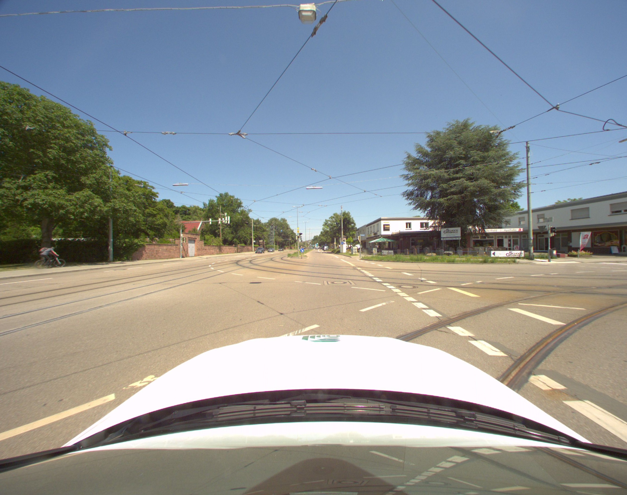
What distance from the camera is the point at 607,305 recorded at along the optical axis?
581cm

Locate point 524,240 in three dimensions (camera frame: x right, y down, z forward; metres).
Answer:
(33.92, -0.97, 38.61)

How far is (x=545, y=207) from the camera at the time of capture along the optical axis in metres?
34.8

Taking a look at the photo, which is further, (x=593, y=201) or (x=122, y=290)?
(x=593, y=201)

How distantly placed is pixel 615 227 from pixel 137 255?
5688 centimetres

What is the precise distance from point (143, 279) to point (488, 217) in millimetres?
34142

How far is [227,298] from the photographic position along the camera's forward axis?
21.4ft

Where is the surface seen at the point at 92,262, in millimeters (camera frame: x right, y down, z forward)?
(-21849, 1549, 22739)

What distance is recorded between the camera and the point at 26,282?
417 inches

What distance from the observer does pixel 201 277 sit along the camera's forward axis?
39.4ft

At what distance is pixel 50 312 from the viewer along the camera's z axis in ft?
17.8

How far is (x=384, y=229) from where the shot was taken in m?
45.2

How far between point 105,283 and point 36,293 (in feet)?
6.65

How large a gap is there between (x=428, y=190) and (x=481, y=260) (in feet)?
58.0

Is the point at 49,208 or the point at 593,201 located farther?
the point at 593,201

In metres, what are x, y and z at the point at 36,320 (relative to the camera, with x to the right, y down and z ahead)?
(-5.86, 1.53, 4.90)

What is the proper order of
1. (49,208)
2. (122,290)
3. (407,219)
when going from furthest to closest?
(407,219) > (49,208) > (122,290)

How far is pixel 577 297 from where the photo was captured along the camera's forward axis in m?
6.68

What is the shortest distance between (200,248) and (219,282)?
3630cm

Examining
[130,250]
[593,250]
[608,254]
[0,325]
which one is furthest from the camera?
[593,250]

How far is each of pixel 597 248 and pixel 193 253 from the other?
57.8 meters

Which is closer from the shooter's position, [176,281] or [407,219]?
[176,281]

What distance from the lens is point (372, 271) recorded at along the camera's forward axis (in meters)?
14.0
